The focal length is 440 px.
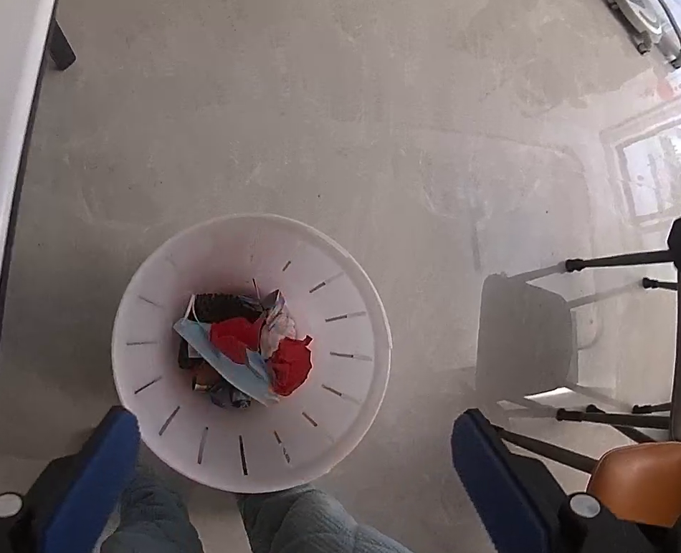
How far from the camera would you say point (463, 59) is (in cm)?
115.2

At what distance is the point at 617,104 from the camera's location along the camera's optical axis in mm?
1400

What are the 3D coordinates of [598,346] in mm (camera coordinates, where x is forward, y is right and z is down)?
(1206, 813, 203)

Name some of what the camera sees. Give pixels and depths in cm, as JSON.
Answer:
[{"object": "white slotted trash bin", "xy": [352, 395], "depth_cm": 44.1}]

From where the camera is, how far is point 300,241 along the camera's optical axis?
0.421m

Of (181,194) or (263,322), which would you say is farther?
(181,194)

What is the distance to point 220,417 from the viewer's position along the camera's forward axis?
50.9 cm

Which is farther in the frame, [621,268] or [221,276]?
[621,268]

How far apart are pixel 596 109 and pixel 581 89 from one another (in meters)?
0.091

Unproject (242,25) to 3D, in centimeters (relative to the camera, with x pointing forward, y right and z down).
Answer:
(95.4, -22.6, -62.9)

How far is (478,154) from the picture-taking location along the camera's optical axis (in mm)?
1116

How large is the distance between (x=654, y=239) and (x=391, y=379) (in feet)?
3.998

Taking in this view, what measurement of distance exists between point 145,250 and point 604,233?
52.46 inches

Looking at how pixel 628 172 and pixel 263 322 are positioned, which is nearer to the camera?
pixel 263 322

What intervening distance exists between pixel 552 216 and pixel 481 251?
0.995ft

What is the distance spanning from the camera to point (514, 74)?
121.3 centimetres

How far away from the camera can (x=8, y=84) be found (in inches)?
5.40

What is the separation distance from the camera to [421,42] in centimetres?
111.2
